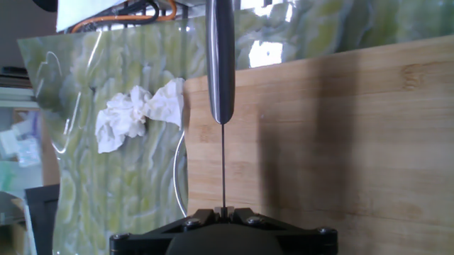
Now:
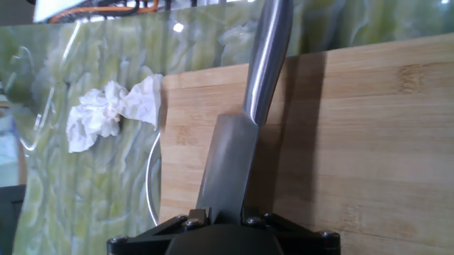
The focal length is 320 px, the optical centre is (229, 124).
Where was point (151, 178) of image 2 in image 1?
[178, 173]
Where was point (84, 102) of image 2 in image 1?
[110, 106]
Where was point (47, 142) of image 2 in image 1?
[77, 144]
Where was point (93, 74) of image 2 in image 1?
[117, 79]
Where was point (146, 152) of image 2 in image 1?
[171, 150]
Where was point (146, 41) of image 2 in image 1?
[166, 47]
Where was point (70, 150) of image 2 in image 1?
[100, 151]
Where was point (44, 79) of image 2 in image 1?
[70, 85]
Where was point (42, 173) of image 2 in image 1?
[74, 173]
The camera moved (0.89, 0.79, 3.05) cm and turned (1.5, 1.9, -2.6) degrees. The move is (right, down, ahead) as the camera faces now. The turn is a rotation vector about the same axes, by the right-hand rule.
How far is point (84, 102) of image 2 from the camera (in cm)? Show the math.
Same point in image 1: (110, 106)
Lens distortion: small
Corrected for the turn = (110, 106) rotated by (-1.5, -1.9, 2.6) degrees = (99, 109)
Disparity in x = 99 - 84 = 15 px
Pixels from centre = 99 - 229 = -130 px
Depth = (focal length * move right - pixels from centre * move ahead) / disparity = (320 * 0.89 - (-130) * 3.05) / 15 = (284.8 - (-396.5)) / 15 = 681.3 / 15 = 45.4 cm
